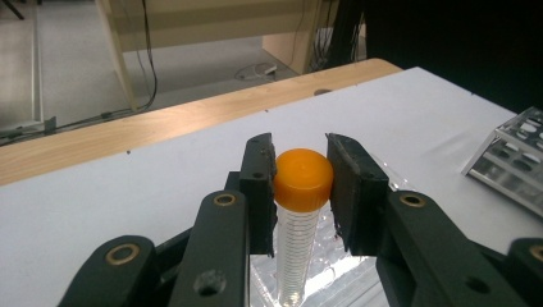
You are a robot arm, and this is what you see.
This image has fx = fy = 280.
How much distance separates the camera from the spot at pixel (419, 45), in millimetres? About 1215 millimetres.
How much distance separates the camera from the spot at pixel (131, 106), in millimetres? About 1577 millimetres.
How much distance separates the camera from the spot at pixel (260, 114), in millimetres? About 419 millimetres.
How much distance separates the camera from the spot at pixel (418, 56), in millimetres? About 1237 millimetres.
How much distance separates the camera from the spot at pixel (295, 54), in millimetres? About 1942 millimetres.
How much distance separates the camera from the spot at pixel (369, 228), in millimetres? About 82 millimetres.
